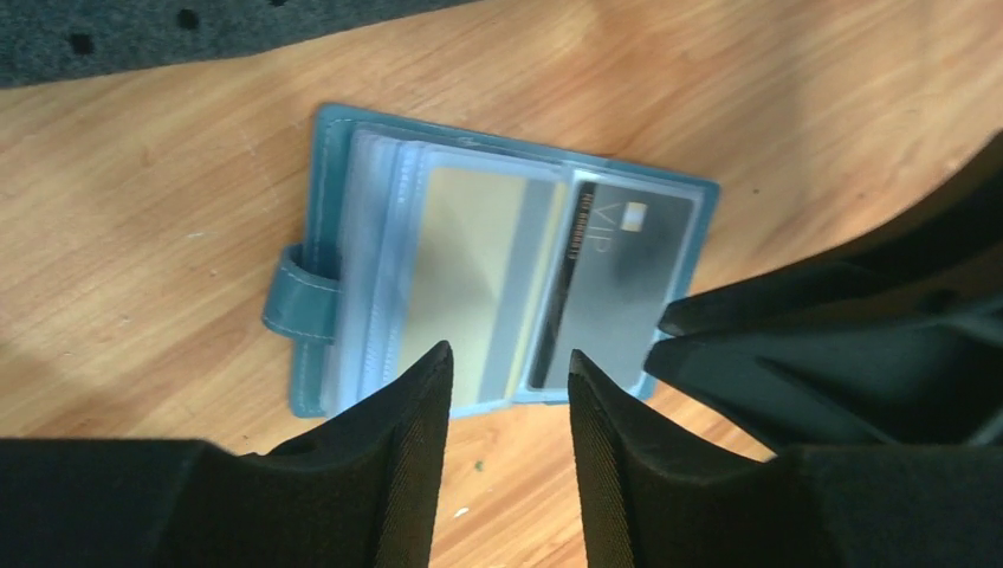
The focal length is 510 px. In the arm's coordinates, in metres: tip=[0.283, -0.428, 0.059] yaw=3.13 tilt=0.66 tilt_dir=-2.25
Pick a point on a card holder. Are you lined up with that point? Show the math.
Card holder: pixel (503, 245)
Going straight down, the gripper lands at: (473, 316)
Error right in the image ≈ 0.011 m
Error up in the image ≈ 0.024 m
Image right, in the arm's axes = (cos(yaw), sin(yaw)) = (cos(3.13), sin(3.13)) = (-1.000, 0.012)
Image up, in the arm's axes = (-sin(yaw), cos(yaw)) = (-0.012, -1.000)
Move = error right × image right + error up × image up = 0.011 × (-1.000, 0.012) + 0.024 × (-0.012, -1.000) = (-0.011, -0.024) m
Target = tip + move = (0.283, -0.428) + (-0.011, -0.024) = (0.272, -0.452) m
Distance to move = √((-0.011)² + (-0.024)²) = 0.026 m
Lined up (within 0.02 m)? 0.026 ≥ 0.02, so no
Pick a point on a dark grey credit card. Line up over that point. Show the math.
Dark grey credit card: pixel (614, 281)
Going straight down, the gripper lands at: (473, 316)
Error right in the image ≈ 0.062 m
Error up in the image ≈ 0.002 m
Image right, in the arm's axes = (cos(yaw), sin(yaw)) = (cos(3.13), sin(3.13)) = (-1.000, 0.012)
Image up, in the arm's axes = (-sin(yaw), cos(yaw)) = (-0.012, -1.000)
Move = error right × image right + error up × image up = 0.062 × (-1.000, 0.012) + 0.002 × (-0.012, -1.000) = (-0.062, -0.001) m
Target = tip + move = (0.283, -0.428) + (-0.062, -0.001) = (0.221, -0.429) m
Distance to move = √((-0.062)² + (-0.001)²) = 0.062 m
Lined up before moving (within 0.02 m)? 0.062 ≥ 0.02, so no
